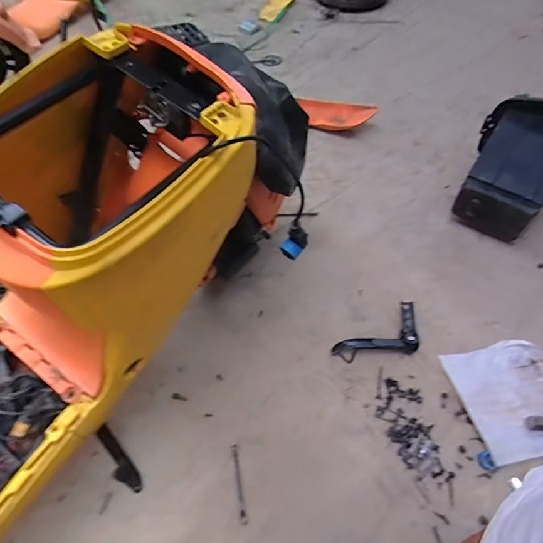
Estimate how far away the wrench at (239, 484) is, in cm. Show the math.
Opposite edges: (234, 444), (244, 525)
True span across the view: about 15.9 cm
Apparent span = sqrt((244 - 234)^2 + (525 - 444)^2) = 82 px
Focal length: about 410 px
Depth = focal length * true span / apparent span = 410 * 15.9 / 82 = 79.5 cm
